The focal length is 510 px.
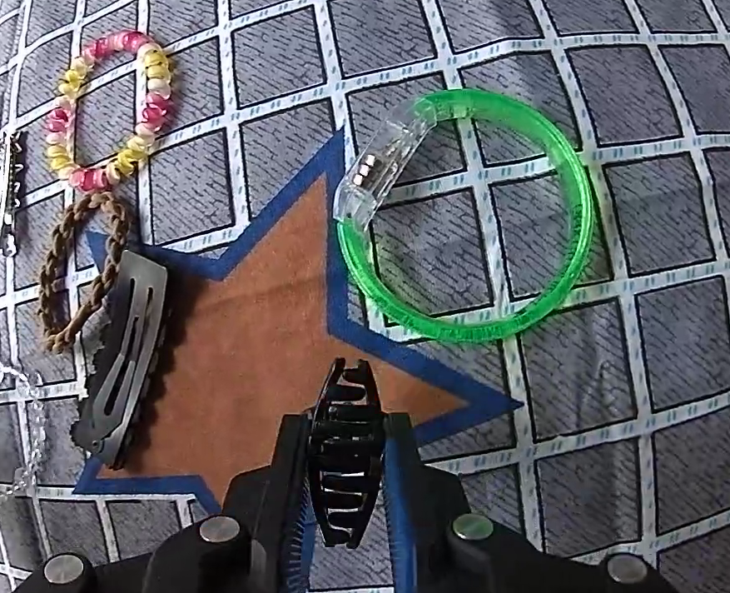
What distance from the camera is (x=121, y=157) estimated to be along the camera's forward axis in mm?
175

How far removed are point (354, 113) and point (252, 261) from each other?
60 mm

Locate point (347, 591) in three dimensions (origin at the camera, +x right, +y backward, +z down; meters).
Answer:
(-0.005, -0.152, 0.099)

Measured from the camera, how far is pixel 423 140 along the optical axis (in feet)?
0.529

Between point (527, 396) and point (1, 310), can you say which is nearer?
point (527, 396)

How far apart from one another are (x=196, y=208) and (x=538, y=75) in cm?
12.7

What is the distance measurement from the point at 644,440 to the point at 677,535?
0.124 ft

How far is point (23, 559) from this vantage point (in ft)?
0.583

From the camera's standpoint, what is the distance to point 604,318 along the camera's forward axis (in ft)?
0.476

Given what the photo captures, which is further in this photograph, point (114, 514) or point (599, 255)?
point (114, 514)

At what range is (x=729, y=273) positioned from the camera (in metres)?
0.138

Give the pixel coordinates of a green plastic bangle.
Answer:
(471, 217)

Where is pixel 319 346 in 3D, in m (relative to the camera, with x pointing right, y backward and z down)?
(-0.014, -0.161, 0.016)

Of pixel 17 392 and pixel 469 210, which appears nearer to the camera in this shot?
pixel 469 210

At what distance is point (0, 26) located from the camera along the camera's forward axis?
0.696ft

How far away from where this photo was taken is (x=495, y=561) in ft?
0.214

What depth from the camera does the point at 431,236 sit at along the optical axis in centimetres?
15.6

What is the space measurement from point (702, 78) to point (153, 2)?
22.7 cm
